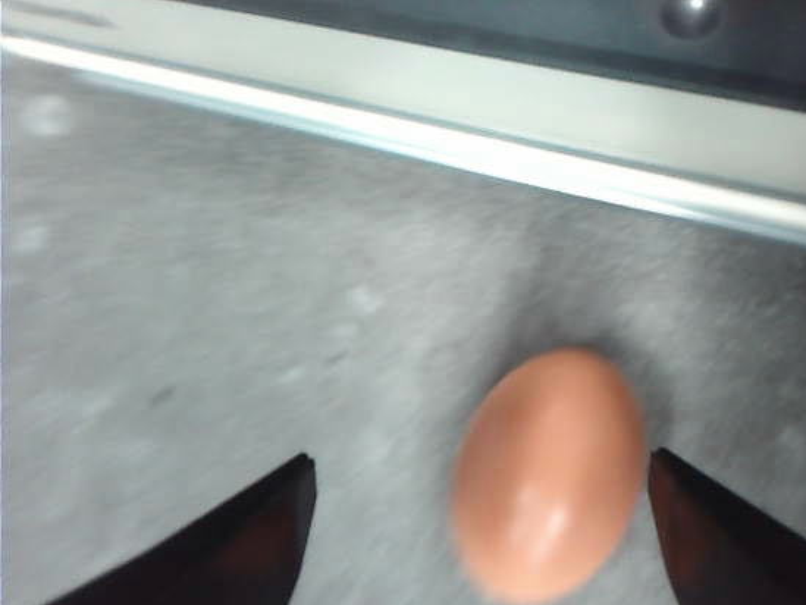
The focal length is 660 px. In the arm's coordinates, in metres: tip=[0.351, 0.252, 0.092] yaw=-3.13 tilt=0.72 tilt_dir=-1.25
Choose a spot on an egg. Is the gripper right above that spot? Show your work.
Egg: at (549, 475)
Spot straight below the gripper: (515, 481)
Error right in the picture ≈ 0.008 m
Error up in the picture ≈ 0.002 m
Picture right, in the arm's axes = (cos(yaw), sin(yaw)) = (cos(-3.13), sin(-3.13)) = (-1.000, -0.012)
Picture up, in the arm's axes = (-sin(yaw), cos(yaw)) = (0.012, -1.000)
Move = error right × picture right + error up × picture up = 0.008 × (-1.000, -0.012) + 0.002 × (0.012, -1.000) = (-0.008, -0.002) m
Goal = tip + move = (0.351, 0.252) + (-0.008, -0.002) = (0.343, 0.250) m
Length of the move = √((-0.008)² + (-0.002)²) = 0.008 m
Lined up (within 0.02 m)? 0.008 < 0.02, so yes
